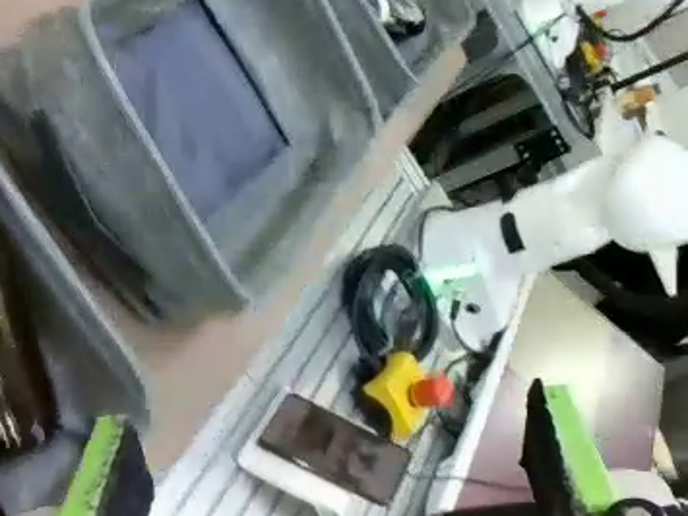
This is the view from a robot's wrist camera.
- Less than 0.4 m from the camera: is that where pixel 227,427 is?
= No
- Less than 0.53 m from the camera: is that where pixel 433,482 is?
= No
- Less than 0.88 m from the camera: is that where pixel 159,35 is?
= Yes
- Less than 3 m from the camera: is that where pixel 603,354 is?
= Yes
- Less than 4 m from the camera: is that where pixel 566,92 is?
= Yes
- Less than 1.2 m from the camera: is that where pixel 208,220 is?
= Yes
